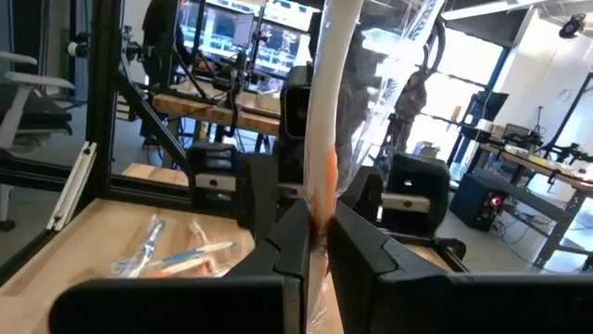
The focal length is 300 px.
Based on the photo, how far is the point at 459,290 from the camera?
0.035 metres

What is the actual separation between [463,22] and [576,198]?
8.648ft

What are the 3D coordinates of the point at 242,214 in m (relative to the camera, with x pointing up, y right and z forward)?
(-0.035, -0.037, 0.209)

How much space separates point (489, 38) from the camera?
12.890 ft

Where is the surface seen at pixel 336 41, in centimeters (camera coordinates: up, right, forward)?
(3.4, 1.1, 8.3)

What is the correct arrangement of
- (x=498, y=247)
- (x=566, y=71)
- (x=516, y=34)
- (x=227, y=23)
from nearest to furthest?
(x=498, y=247)
(x=227, y=23)
(x=566, y=71)
(x=516, y=34)

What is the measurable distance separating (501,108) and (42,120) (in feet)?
14.148

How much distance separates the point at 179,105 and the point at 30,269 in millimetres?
1126

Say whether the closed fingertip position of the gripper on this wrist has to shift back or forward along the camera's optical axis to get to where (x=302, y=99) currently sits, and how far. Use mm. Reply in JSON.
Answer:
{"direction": "forward", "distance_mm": 104}

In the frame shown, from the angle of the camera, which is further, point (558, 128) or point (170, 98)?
point (558, 128)

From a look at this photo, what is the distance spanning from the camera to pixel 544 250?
8.868ft

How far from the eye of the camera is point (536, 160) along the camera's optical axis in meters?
2.879

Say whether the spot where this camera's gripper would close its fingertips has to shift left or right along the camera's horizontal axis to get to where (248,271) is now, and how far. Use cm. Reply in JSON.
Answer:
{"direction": "left", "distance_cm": 2.0}

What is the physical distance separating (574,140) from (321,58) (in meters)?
4.607

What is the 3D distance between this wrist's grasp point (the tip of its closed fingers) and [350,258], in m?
0.036

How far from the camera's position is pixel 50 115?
173.7 cm

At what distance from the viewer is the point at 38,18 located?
8.937ft

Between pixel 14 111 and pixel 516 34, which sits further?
pixel 516 34

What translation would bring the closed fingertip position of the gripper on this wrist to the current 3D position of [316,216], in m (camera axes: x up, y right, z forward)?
(0.002, -0.004, -0.013)

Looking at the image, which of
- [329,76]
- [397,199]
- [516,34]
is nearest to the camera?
[329,76]

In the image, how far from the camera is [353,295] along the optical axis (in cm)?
7.3

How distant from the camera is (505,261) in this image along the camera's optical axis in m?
2.687

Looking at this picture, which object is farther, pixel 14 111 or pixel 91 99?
pixel 14 111

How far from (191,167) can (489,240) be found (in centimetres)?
355.6

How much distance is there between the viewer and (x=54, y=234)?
1.452ft

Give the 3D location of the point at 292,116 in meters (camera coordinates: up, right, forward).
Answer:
(0.035, -0.002, 0.218)

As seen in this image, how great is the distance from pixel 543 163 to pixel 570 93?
141.5cm
